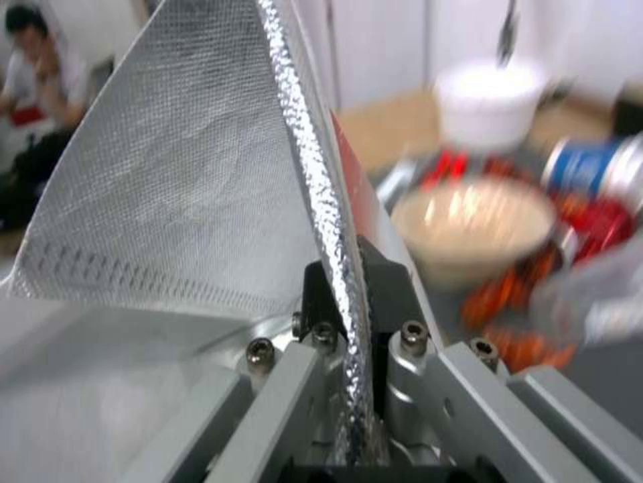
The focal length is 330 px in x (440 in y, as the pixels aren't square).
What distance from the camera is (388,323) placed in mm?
100

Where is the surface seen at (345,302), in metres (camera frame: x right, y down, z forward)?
(0.007, 0.014, 0.097)

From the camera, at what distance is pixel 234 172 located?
0.537ft

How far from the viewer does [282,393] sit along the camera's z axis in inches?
2.84

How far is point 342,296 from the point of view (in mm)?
98

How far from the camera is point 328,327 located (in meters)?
0.100

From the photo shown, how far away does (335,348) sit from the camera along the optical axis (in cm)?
9.6

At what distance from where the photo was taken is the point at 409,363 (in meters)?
0.088

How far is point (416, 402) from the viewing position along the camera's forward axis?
0.291 ft

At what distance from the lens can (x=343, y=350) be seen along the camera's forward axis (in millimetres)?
96
